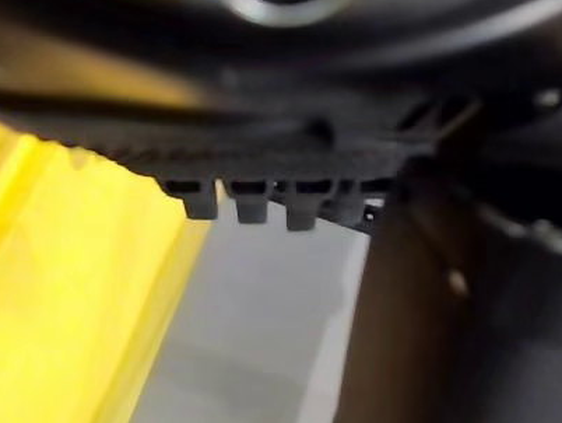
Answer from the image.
In the actual world, the surface at <27, 88> is how far from the surface at <350, 150>? About 0.044 metres.
Say how much deeper the surface at <361, 186> sits than the surface at <357, 370>. About 0.026 metres.
Is the surface at <350, 150> less than 0.03 metres away from where the picture was taken? No.
How much is the distance from the surface at <176, 70> to the surface at <357, 370>? About 0.049 metres.
